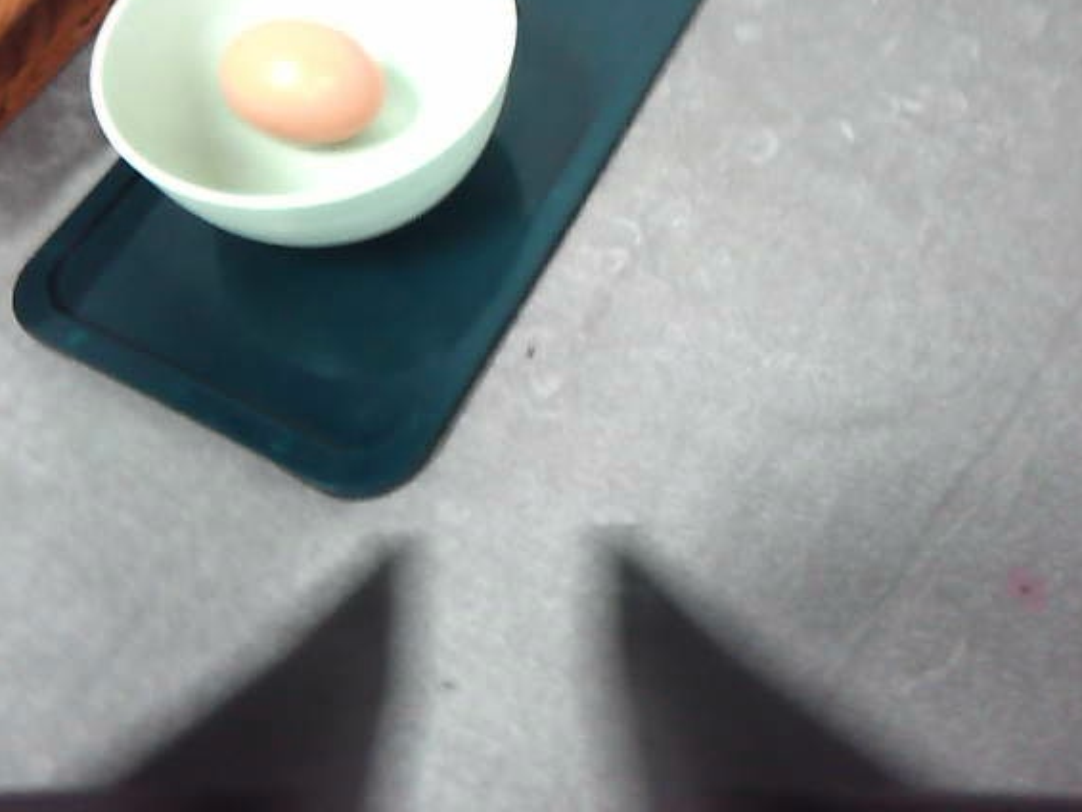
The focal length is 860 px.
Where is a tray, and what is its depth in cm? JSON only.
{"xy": [336, 360], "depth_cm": 28.6}
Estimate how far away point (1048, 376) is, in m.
0.271
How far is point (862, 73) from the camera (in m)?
0.329
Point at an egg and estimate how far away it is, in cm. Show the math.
Pixel: (297, 79)
Opposite edges: (222, 55), (380, 107)
Size in the image = sqrt((380 - 222)^2 + (107 - 55)^2) = 166 px
Real size ≈ 5.5 cm
Depth = focal length * real size / size in the image = 860 * 5.5 / 166 = 28.5 cm
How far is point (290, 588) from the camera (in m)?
0.257
